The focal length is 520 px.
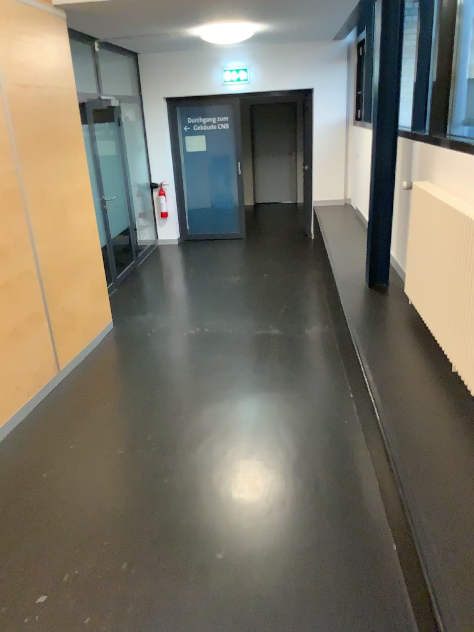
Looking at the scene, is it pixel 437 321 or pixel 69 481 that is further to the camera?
pixel 437 321

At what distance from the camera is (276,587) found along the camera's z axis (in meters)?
1.85

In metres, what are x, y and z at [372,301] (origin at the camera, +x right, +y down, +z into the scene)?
(0.98, -0.06, 3.75)

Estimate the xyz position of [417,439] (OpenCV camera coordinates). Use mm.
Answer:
(757, 544, 2184)

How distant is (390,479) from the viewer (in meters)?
2.02

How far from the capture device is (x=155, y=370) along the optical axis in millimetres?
3844

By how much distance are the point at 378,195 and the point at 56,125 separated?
2.48m

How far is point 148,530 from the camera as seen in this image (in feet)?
7.15

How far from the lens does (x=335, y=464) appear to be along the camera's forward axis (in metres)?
2.58

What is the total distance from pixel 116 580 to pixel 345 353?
2.44 meters

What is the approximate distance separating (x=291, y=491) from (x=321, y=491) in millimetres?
134

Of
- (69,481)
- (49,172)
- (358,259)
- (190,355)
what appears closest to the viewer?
(69,481)

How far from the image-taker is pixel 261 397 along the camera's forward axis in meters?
3.34

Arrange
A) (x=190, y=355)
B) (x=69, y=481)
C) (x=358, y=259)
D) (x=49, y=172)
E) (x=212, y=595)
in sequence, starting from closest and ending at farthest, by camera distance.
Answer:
(x=212, y=595) < (x=69, y=481) < (x=49, y=172) < (x=190, y=355) < (x=358, y=259)

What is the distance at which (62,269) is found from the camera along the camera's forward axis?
3795 millimetres

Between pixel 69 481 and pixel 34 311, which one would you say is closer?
pixel 69 481

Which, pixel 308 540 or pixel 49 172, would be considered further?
pixel 49 172

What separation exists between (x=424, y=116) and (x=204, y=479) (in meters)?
2.76

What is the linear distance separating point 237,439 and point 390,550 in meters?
1.09

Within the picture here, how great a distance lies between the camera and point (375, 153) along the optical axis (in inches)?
165

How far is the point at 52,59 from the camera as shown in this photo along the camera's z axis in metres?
3.68

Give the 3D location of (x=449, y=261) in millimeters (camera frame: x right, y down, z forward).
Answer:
(1078, -239, 2643)

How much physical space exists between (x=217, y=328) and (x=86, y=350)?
45.0 inches
